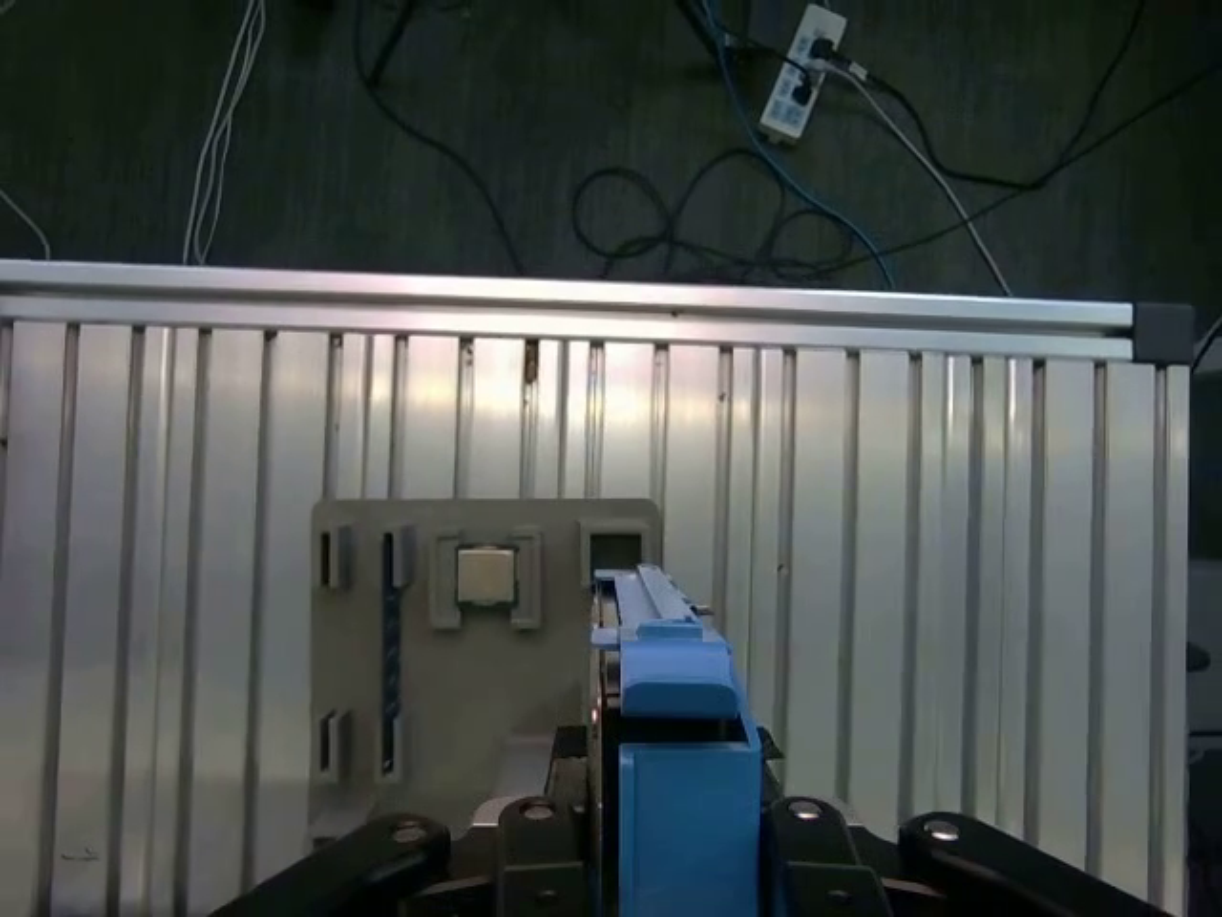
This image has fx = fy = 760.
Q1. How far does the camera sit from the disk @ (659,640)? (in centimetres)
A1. 12.9

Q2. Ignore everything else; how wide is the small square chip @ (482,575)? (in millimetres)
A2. 33

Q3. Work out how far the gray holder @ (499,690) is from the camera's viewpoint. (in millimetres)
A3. 450

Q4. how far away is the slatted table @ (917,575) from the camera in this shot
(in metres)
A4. 0.468

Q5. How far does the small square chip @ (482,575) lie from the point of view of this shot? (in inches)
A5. 17.3

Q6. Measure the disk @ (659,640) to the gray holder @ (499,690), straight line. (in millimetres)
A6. 344

